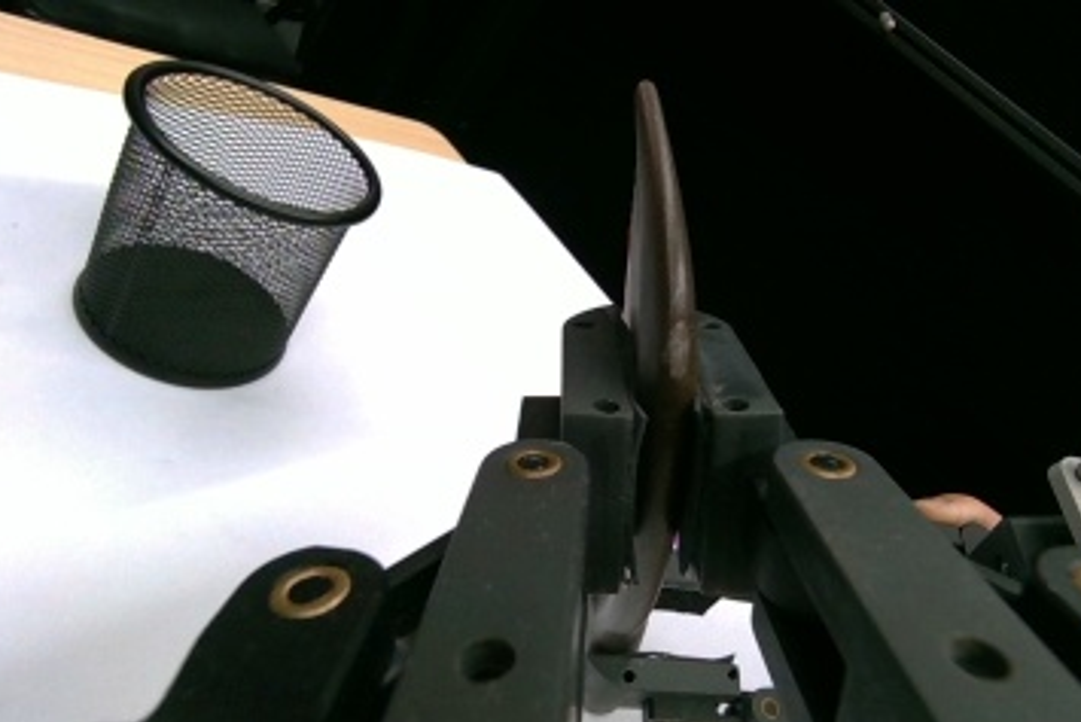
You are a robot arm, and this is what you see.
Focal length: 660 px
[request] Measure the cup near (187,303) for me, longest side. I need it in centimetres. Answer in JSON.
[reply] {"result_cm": 12.6}
